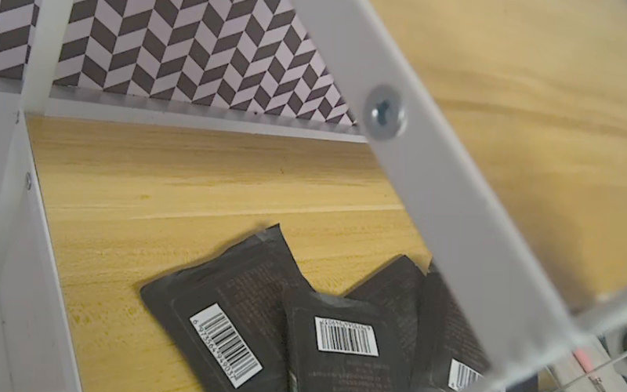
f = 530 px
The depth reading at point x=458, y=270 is 74 millimetres.
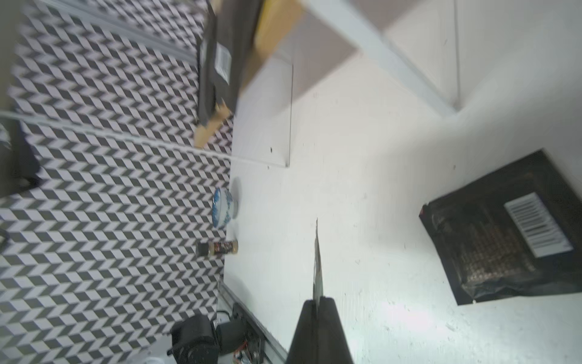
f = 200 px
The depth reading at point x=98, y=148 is 566 millimetres.
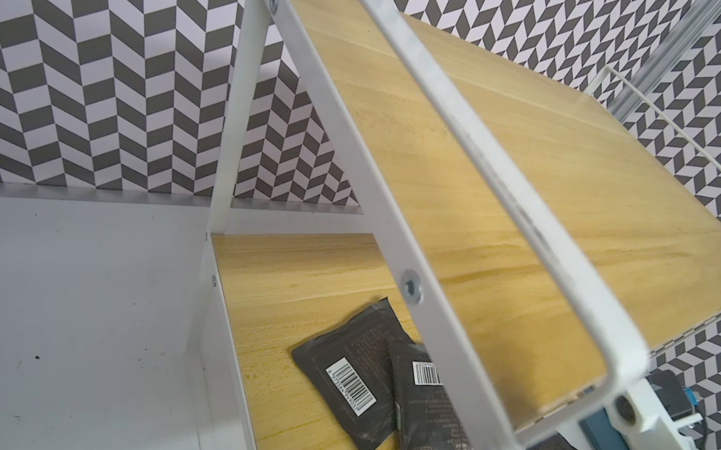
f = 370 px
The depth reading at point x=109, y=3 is 350 millimetres.
